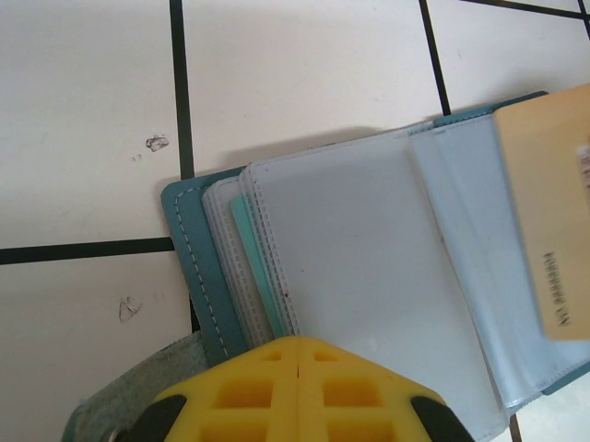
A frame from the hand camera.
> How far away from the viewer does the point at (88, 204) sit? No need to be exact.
10 centimeters.
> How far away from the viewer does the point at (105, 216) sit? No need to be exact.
10 centimeters.
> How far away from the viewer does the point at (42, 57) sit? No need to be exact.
10 centimeters.
